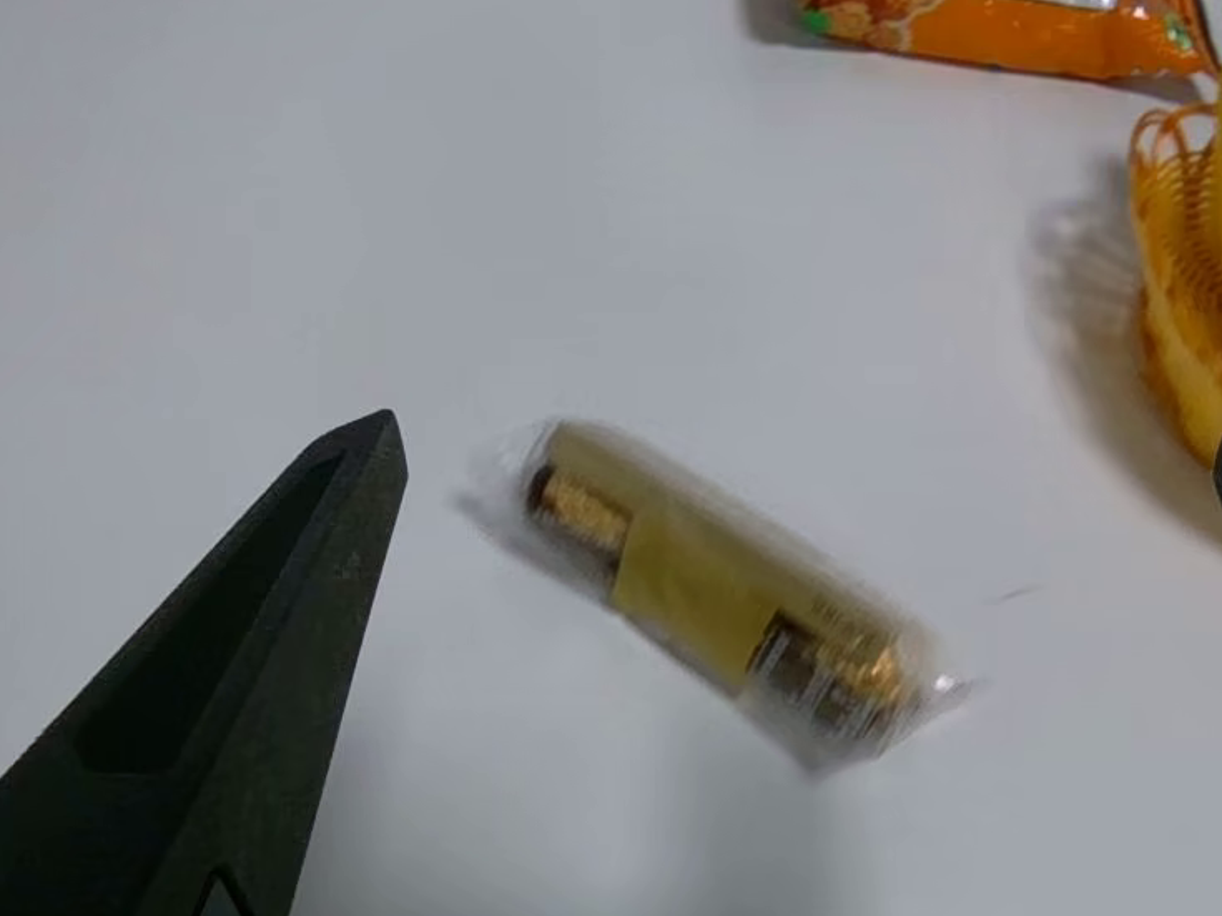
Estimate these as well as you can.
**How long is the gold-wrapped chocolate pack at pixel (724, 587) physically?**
11 cm

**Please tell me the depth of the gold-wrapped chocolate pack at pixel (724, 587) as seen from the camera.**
25 cm

